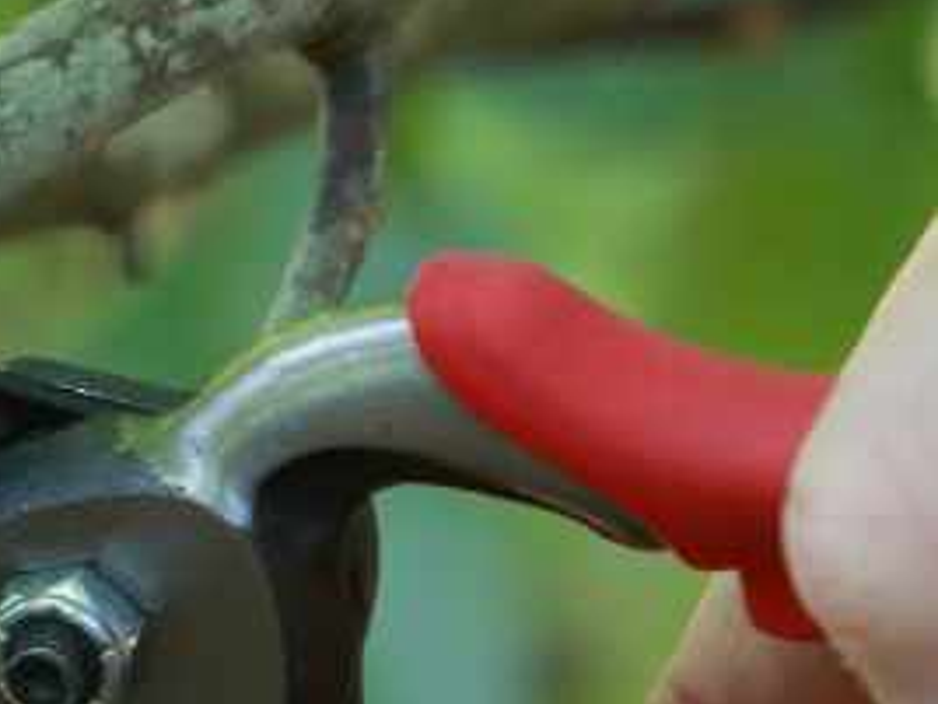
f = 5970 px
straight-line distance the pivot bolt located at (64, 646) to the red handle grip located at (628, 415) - 4.7 cm.
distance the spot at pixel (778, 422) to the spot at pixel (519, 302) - 2.1 cm.
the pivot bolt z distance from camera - 46.5 cm.
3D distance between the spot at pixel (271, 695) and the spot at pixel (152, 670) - 1.0 cm.
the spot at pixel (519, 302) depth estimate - 45.0 cm.
